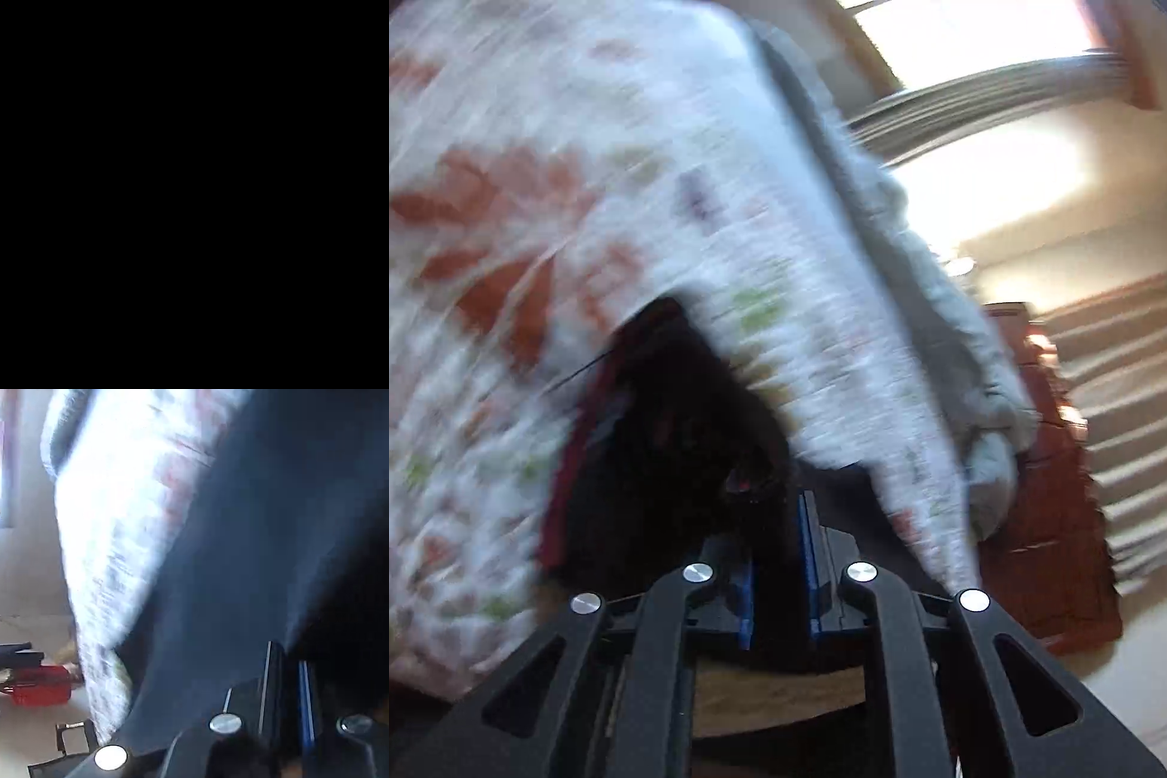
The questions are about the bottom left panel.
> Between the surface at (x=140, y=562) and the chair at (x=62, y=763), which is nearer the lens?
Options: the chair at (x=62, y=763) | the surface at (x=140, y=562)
the surface at (x=140, y=562)
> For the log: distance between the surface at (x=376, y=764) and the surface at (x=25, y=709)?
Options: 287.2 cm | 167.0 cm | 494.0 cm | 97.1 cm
287.2 cm
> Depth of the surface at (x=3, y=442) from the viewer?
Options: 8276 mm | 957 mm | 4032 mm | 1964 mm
1964 mm
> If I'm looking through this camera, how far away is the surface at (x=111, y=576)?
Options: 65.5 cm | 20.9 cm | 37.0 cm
65.5 cm
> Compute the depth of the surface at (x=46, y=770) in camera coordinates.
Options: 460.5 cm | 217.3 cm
217.3 cm
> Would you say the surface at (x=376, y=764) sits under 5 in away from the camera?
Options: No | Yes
Yes
